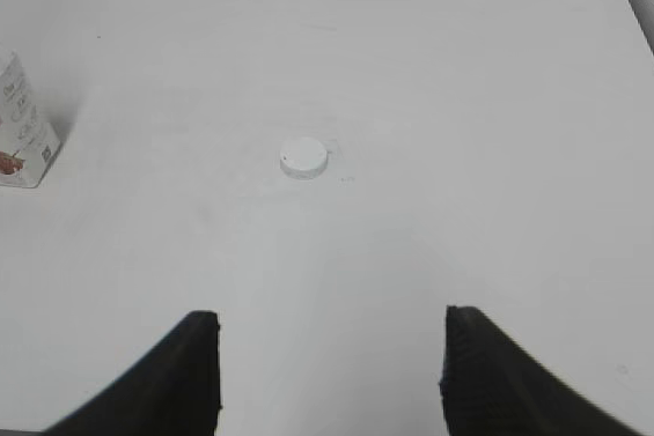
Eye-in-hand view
<question>How wide do my fingers need to spread to hold the cap @ x=305, y=159? No need to be exact. Tell me briefly.</question>
<answer>The true width of the cap @ x=305, y=159 is 0.04 metres.</answer>
<question>need distance the bottle @ x=4, y=118 to the cap @ x=305, y=159
No need to be exact. Tell me briefly.</question>
<answer>The distance of the bottle @ x=4, y=118 from the cap @ x=305, y=159 is about 0.21 metres.</answer>
